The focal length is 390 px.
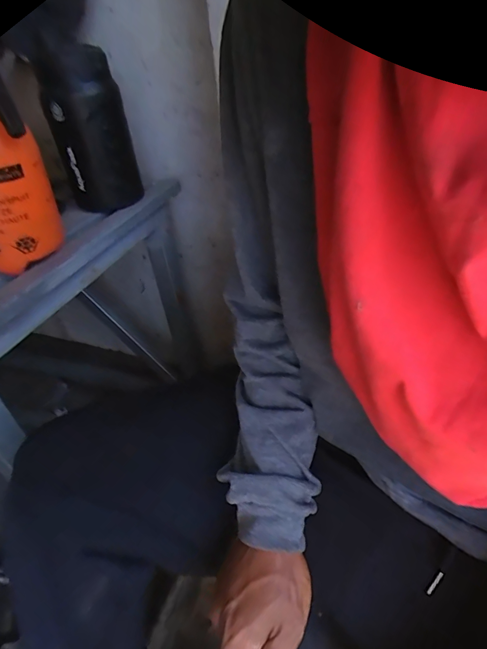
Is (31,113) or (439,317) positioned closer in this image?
(439,317)

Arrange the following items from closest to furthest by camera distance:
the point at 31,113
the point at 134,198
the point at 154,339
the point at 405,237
the point at 405,237 < the point at 31,113 < the point at 134,198 < the point at 154,339

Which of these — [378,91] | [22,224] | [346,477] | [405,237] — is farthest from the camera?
[22,224]

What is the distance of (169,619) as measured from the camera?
2.102 feet

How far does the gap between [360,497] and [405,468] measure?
0.058 meters

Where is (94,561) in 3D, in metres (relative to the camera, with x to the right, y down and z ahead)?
(-0.154, 0.245, 0.399)

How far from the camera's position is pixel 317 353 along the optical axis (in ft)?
1.065

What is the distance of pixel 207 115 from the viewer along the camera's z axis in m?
0.883

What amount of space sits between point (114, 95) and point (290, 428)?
70.7 cm

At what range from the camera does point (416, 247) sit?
0.617ft

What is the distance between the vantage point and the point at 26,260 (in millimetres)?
575

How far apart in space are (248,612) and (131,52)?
0.981m

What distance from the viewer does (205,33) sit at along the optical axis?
2.638ft

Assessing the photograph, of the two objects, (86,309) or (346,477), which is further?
(86,309)

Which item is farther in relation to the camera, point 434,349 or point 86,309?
point 86,309

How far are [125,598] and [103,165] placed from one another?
70.4 cm

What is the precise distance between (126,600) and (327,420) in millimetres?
291

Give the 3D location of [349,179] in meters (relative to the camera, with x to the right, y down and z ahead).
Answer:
(0.048, -0.066, 0.177)

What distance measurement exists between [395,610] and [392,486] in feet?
0.312

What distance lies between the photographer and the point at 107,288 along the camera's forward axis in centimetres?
120.3

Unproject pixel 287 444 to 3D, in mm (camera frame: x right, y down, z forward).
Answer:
(39, 106, 339)

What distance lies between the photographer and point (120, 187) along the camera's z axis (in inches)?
30.91

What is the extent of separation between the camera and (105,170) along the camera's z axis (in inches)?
29.74
